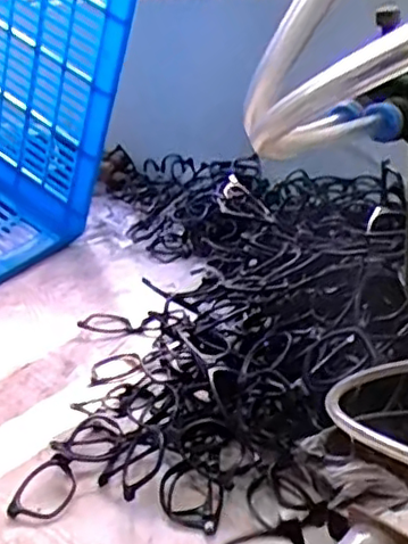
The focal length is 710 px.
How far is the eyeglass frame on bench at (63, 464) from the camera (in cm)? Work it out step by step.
Endpoints: (109, 417), (13, 519)
Real span ≈ 13.5 cm
Span in the image = sqrt((109 - 13)^2 + (519 - 417)^2) = 140 px
Depth = focal length * real span / span in the image = 710 * 13.5 / 140 = 68.5 cm
